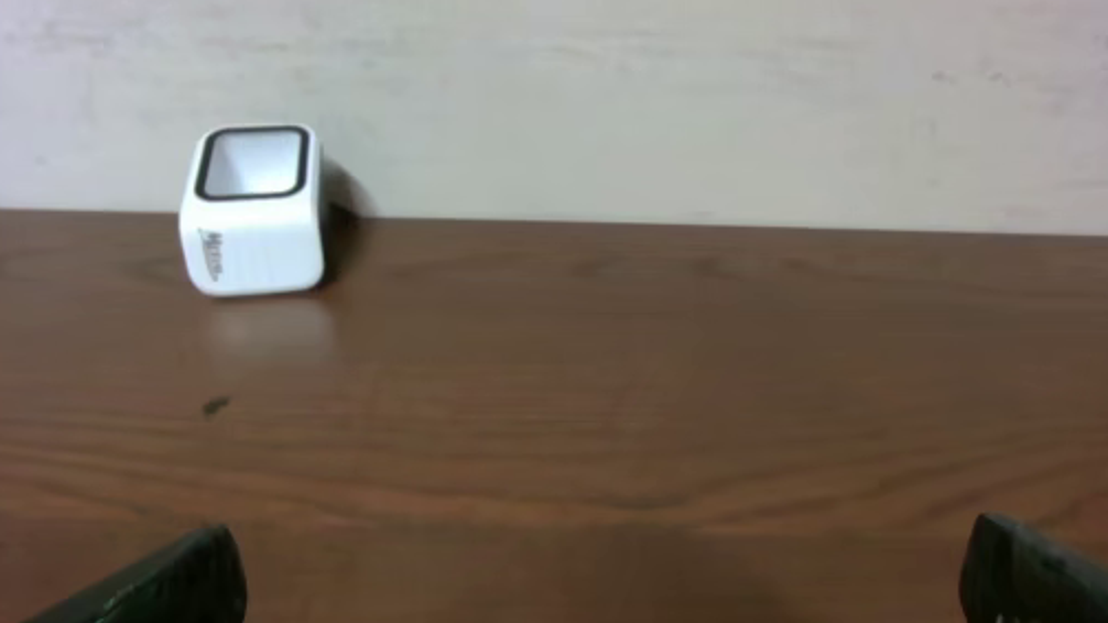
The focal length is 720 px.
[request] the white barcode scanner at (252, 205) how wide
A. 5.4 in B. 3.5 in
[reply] B.
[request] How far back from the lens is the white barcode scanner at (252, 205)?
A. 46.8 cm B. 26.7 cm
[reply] A.
